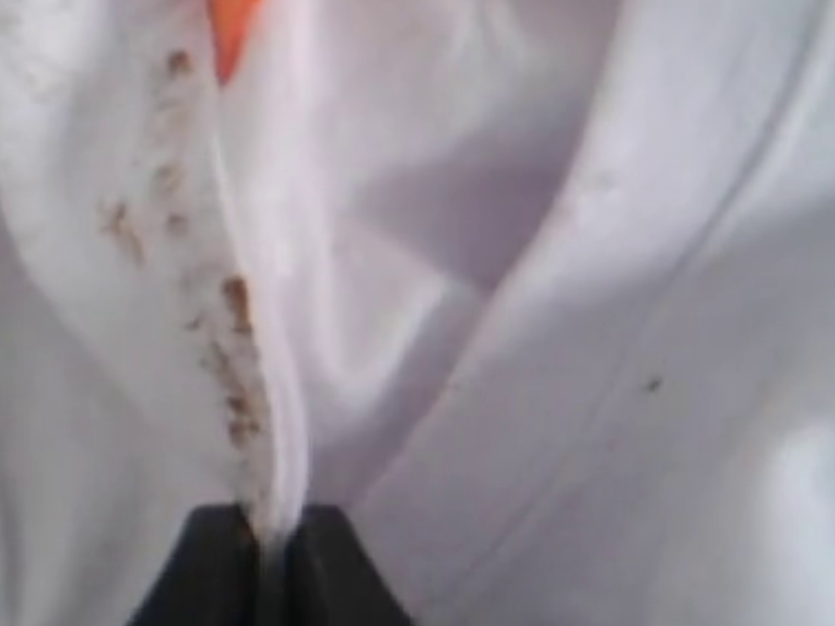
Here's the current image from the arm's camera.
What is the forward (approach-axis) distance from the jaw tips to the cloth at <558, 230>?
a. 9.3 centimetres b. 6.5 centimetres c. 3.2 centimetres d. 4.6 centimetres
c.
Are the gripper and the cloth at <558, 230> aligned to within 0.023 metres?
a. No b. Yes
a.
